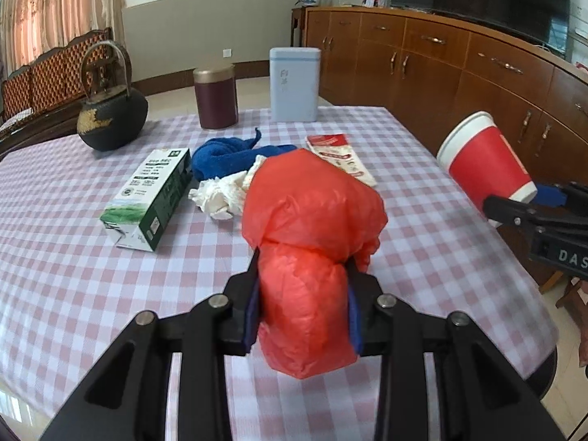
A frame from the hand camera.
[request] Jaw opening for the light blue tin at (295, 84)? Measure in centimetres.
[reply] Around 7.9 cm
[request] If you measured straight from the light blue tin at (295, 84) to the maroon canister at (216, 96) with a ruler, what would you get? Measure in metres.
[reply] Around 0.126 m
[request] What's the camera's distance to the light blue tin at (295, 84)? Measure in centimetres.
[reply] Around 37.2 cm
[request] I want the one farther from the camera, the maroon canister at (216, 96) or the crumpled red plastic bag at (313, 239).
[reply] The maroon canister
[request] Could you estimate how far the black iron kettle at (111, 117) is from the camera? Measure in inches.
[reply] Around 11.6 in
